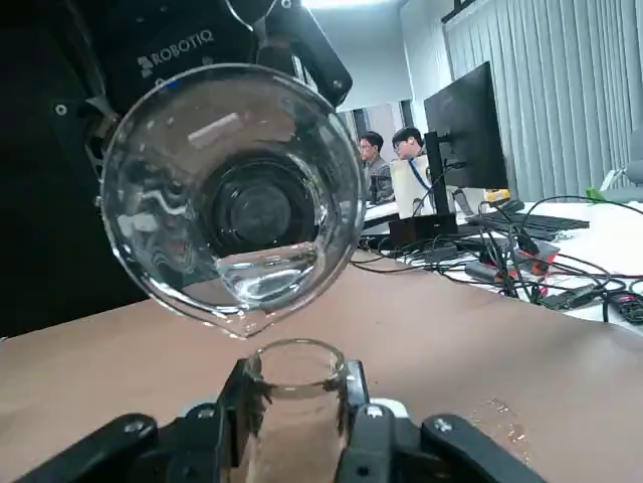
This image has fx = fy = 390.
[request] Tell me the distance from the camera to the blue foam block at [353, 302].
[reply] I can't tell, because I don't see any blue foam block.
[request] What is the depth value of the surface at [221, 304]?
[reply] 191 millimetres.
